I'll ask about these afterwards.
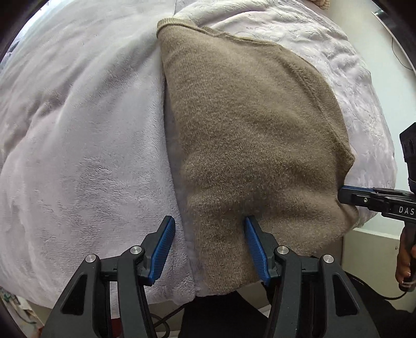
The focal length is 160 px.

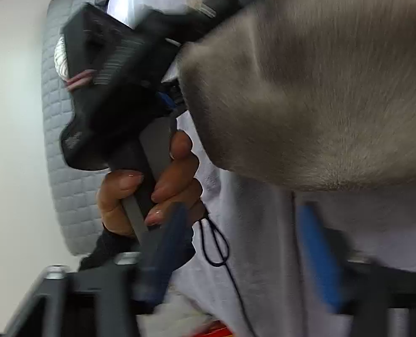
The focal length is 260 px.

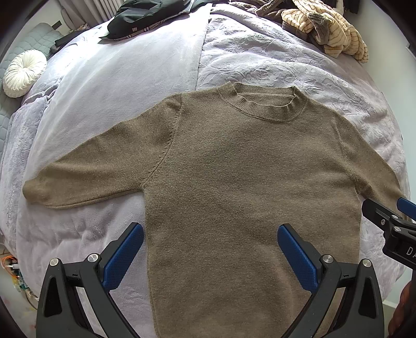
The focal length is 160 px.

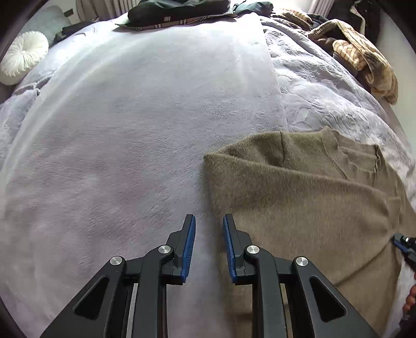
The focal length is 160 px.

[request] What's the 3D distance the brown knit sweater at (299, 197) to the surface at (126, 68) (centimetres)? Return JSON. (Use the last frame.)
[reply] {"answer_cm": 32.9}
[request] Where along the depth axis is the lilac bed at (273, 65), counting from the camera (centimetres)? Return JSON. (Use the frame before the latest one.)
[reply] {"answer_cm": 29.3}
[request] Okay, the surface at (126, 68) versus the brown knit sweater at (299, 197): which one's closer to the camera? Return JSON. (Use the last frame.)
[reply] {"answer": "brown knit sweater at (299, 197)"}
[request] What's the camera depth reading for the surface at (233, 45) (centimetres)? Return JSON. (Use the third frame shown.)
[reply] {"answer_cm": 33.5}
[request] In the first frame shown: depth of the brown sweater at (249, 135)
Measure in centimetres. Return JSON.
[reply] {"answer_cm": 10.9}
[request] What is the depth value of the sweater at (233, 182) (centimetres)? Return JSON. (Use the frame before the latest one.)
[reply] {"answer_cm": 26.1}
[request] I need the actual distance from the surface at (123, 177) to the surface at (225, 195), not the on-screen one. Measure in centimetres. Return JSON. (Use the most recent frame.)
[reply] {"answer_cm": 10.8}
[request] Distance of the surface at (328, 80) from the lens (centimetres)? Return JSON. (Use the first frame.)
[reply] {"answer_cm": 20.3}
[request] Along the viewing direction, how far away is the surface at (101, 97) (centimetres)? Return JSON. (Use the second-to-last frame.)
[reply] {"answer_cm": 30.3}
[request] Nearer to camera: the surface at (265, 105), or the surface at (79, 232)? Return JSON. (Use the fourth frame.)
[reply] {"answer": "surface at (79, 232)"}
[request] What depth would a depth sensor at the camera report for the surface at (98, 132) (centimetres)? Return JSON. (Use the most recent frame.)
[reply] {"answer_cm": 16.7}
